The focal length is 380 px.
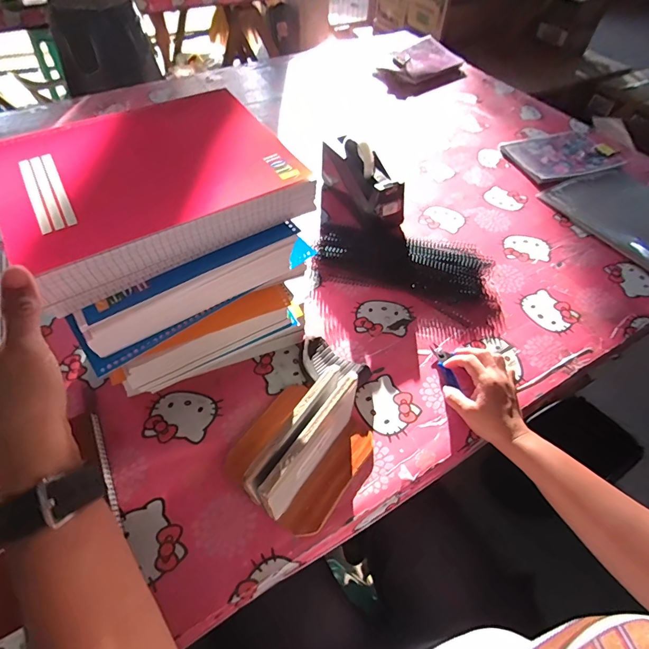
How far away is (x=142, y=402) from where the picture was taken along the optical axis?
502 mm

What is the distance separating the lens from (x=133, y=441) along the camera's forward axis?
0.475m

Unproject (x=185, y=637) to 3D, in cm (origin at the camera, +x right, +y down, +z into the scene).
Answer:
(-13.6, 30.5, 37.5)

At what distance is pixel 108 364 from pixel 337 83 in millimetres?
1174

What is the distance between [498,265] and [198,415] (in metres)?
0.542

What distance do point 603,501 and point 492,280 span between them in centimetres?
35.7

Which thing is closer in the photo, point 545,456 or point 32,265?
point 32,265

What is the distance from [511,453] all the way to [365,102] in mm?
1016

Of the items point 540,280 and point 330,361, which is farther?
point 540,280

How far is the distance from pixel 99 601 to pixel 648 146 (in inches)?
96.43

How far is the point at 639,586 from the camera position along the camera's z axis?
0.355m

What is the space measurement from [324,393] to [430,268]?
328mm

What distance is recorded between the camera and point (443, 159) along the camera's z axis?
84.6 centimetres

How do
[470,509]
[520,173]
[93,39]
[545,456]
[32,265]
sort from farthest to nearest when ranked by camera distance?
1. [93,39]
2. [520,173]
3. [470,509]
4. [545,456]
5. [32,265]

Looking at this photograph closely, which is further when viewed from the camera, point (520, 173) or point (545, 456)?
point (520, 173)

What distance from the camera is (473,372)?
0.492 metres

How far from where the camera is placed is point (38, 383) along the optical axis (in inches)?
9.12

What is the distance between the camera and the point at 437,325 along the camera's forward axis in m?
0.592

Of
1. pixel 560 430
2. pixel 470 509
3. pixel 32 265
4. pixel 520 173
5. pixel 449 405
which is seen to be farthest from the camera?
pixel 560 430

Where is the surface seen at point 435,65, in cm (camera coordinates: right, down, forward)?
(30.7, -71.6, 106.0)

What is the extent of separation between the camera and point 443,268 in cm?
62.4

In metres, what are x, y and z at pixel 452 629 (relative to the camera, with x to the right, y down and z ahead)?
(0.139, 0.331, 0.416)

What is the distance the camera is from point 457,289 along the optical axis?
2.015 ft
